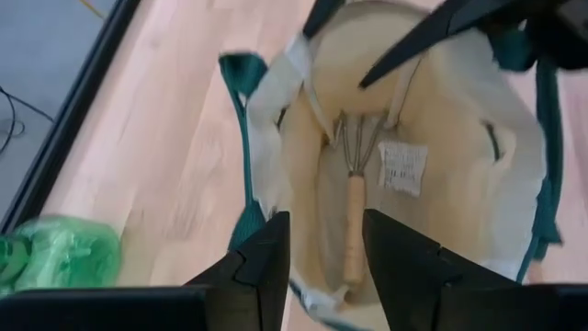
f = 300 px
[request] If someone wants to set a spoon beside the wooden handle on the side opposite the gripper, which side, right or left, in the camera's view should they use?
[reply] right
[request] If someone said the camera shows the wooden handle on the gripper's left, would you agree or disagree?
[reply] disagree
